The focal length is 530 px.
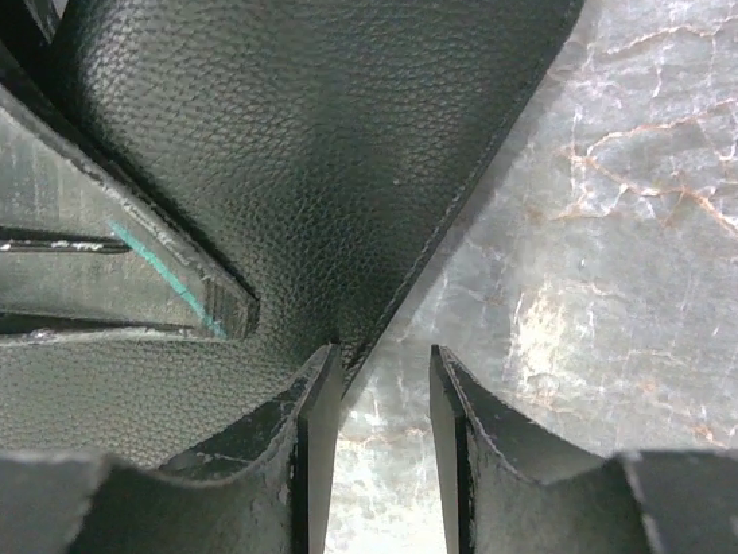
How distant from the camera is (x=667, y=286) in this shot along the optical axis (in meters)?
0.152

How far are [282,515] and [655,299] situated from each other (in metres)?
0.129

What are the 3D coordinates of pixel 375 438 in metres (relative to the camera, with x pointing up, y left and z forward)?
(-0.053, -0.002, 0.173)

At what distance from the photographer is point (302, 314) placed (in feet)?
0.500

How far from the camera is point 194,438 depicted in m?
0.151

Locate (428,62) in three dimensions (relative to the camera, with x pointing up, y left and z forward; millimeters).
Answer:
(54, -15, 134)

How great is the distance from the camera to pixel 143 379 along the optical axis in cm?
14.3

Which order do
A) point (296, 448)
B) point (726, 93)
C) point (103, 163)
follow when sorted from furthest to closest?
point (726, 93), point (103, 163), point (296, 448)

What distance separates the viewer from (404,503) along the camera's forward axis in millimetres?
174

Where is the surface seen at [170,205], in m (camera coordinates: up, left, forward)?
(0.019, 0.053, 0.144)

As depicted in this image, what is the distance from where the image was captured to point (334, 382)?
0.457 ft

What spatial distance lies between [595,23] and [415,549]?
0.571 ft

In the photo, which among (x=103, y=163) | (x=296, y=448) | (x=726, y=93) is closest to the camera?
(x=296, y=448)

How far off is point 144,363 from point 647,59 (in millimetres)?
163

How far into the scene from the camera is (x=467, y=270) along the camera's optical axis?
0.533 ft

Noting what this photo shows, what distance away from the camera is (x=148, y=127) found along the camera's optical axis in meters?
0.139

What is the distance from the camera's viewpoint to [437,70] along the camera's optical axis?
0.134 meters

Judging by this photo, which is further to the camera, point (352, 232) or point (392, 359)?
point (392, 359)

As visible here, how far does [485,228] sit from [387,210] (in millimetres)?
34

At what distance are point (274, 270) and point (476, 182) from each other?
0.201 ft

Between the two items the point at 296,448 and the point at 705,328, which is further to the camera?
the point at 705,328

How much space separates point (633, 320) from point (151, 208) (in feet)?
0.451

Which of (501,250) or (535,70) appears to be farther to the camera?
(501,250)
